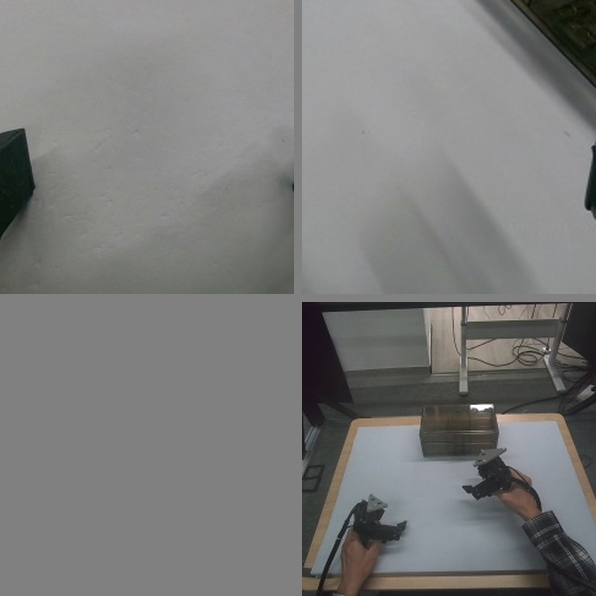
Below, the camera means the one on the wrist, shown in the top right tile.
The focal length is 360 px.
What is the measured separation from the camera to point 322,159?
142 millimetres

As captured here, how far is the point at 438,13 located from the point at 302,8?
0.239 ft

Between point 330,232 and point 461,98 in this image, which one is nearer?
point 330,232

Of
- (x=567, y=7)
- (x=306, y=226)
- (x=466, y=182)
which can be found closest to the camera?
(x=306, y=226)

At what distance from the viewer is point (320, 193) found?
13.6 cm

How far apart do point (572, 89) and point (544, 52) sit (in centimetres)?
2.5

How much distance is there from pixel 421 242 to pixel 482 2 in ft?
0.457

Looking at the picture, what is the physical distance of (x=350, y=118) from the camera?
15.3 centimetres

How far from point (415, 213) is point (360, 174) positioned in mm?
28

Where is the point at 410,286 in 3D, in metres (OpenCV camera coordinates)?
(-0.014, 0.050, 0.129)

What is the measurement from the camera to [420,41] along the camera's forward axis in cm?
18.0

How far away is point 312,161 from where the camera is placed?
0.141 metres

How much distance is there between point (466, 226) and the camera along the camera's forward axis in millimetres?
143

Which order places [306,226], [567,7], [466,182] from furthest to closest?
[567,7], [466,182], [306,226]

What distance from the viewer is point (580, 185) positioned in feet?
0.530

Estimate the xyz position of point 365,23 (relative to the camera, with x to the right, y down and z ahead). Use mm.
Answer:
(-44, -65, 179)

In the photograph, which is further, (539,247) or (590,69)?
(590,69)

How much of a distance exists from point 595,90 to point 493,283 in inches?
4.36

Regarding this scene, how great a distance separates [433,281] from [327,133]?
0.073m

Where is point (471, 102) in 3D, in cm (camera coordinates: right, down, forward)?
(1.0, -2.1, 17.0)

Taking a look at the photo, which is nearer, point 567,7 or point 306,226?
point 306,226

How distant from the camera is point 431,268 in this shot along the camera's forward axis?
13.3 cm

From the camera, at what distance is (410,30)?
0.183 m
